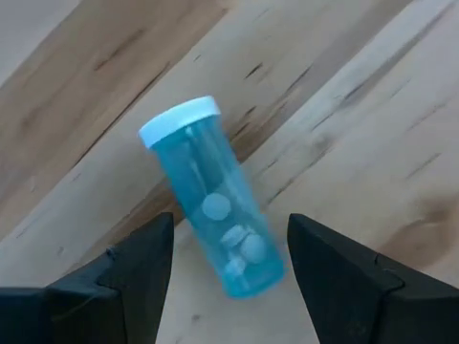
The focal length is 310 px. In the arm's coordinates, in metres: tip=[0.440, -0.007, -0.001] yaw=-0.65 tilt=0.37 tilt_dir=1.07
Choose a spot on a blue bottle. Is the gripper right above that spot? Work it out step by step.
Blue bottle: pixel (215, 212)
Going straight down, the gripper lands at: (237, 228)
Offset right in the picture: about -0.008 m
Offset up in the picture: about 0.007 m
Picture right, in the arm's axes = (cos(yaw), sin(yaw)) = (cos(-0.65), sin(-0.65)) = (0.796, -0.605)
Picture up, in the arm's axes = (-sin(yaw), cos(yaw)) = (0.605, 0.796)
Move = offset right * picture right + offset up * picture up = -0.008 * (0.796, -0.605) + 0.007 * (0.605, 0.796) = (-0.002, 0.010) m
Goal = tip + move = (0.440, -0.007) + (-0.002, 0.010) = (0.438, 0.003) m
Length of the move = sqrt((-0.002)^2 + 0.010^2) = 0.010 m
Lined up (within 0.02 m)? 0.010 < 0.02, so yes
